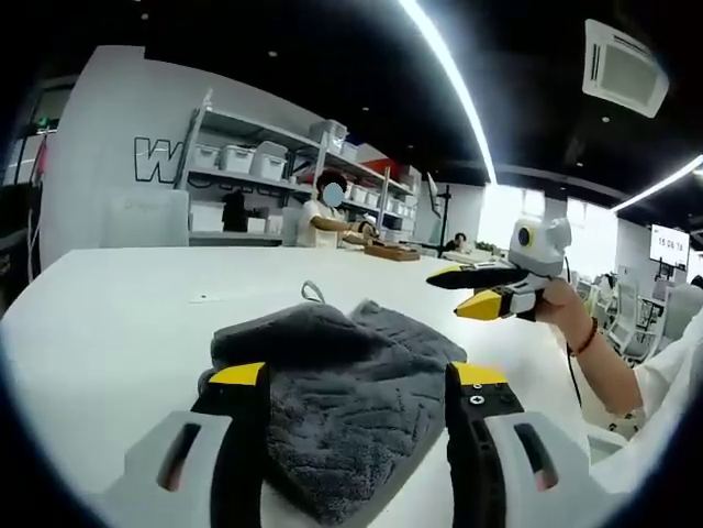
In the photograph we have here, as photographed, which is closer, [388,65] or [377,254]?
[377,254]

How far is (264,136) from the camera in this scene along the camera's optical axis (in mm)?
2254

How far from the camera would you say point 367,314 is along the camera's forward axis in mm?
302

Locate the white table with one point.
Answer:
[110, 319]

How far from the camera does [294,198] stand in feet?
10.375

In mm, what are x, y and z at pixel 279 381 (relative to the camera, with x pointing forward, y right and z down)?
(150, -57, 87)

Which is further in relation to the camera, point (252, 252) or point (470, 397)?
point (252, 252)

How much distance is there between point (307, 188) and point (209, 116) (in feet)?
4.791

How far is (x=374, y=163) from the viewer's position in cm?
430.8

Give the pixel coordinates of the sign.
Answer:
(157,161)

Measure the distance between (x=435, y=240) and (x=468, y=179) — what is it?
367.1 cm

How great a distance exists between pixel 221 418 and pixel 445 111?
3.810 metres

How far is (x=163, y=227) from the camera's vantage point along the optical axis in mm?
796

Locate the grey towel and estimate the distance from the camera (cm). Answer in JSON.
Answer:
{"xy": [352, 396], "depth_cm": 14.4}

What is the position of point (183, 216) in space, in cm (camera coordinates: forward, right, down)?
(86.0, -81.3, -22.3)

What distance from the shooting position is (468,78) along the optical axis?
1.859m

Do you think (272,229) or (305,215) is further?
(272,229)

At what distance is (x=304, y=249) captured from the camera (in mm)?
1192

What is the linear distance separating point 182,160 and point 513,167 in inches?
235.29

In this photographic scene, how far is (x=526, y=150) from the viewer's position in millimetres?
3085
